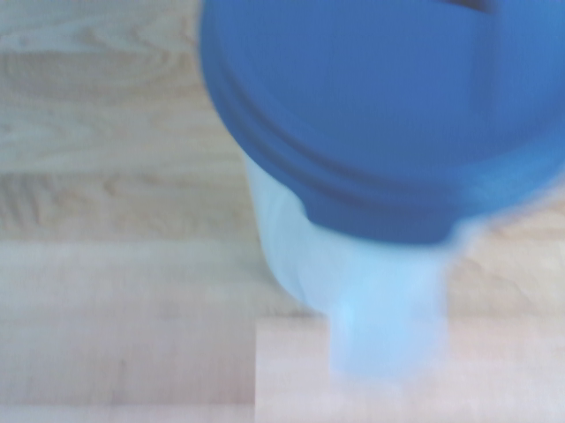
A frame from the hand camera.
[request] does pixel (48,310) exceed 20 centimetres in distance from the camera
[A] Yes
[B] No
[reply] A
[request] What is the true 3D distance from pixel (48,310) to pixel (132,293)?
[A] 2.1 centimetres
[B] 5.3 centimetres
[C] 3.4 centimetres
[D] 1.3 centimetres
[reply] B
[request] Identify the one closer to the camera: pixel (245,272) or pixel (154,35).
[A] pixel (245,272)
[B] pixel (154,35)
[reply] A
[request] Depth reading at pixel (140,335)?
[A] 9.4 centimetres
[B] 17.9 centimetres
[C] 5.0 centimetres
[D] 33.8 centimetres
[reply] D
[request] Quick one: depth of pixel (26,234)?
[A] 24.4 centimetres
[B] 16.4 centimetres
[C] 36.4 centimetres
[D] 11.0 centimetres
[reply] C
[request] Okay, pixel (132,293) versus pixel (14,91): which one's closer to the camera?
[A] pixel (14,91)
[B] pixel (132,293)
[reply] B
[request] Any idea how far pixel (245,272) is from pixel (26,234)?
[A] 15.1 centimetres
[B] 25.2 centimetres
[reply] A
